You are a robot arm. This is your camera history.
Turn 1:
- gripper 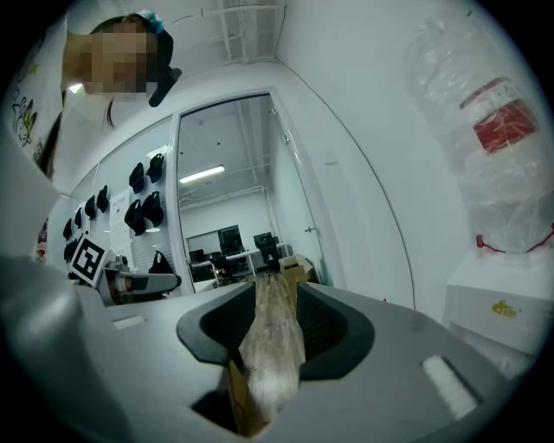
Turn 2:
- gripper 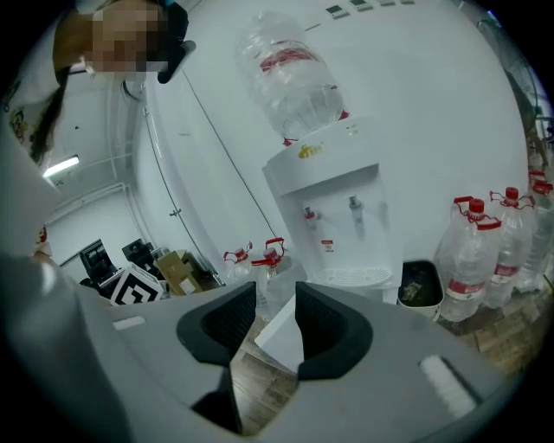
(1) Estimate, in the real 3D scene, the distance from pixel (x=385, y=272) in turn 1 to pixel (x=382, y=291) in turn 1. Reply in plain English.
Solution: The direct distance between pixel (x=385, y=272) in turn 1 and pixel (x=382, y=291) in turn 1 works out to 14.3 cm.
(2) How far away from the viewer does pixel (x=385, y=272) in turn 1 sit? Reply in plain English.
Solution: The distance between the camera and pixel (x=385, y=272) in turn 1 comes out to 59.6 cm.
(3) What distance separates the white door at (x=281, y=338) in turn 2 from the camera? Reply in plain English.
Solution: The white door at (x=281, y=338) in turn 2 has a depth from the camera of 32.5 cm.
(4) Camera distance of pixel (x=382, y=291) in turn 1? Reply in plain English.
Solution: The distance between the camera and pixel (x=382, y=291) in turn 1 comes out to 62.4 cm.
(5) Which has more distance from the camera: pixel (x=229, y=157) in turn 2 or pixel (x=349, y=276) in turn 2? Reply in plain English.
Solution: Depth comparison of pixel (x=349, y=276) in turn 2 and pixel (x=229, y=157) in turn 2: the farther is pixel (x=229, y=157) in turn 2.
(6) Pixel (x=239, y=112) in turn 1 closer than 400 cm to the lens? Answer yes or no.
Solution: yes
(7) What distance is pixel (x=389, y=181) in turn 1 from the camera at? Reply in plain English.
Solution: The depth at pixel (x=389, y=181) in turn 1 is 48.9 cm.
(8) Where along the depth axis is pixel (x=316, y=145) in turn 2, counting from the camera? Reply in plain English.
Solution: Pixel (x=316, y=145) in turn 2 is at a depth of 24.9 cm.
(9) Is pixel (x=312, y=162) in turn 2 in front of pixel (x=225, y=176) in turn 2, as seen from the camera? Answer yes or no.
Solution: yes
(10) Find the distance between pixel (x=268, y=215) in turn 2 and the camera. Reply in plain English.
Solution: Along the camera's viewing axis, pixel (x=268, y=215) in turn 2 is 73.9 cm out.
